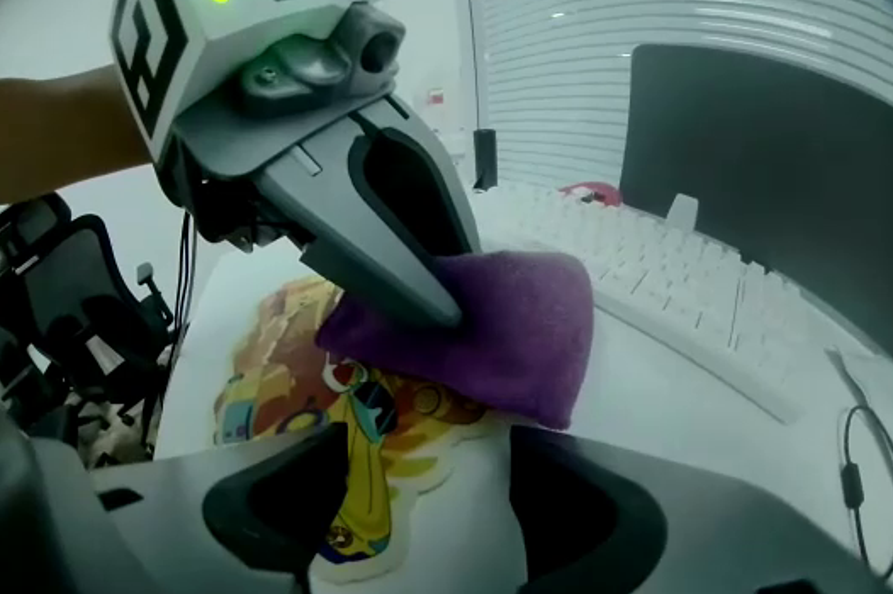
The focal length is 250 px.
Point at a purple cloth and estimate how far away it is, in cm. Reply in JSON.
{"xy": [520, 347], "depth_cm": 11.5}
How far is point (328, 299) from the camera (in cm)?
21.5
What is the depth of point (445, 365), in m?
0.128
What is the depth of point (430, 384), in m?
0.135
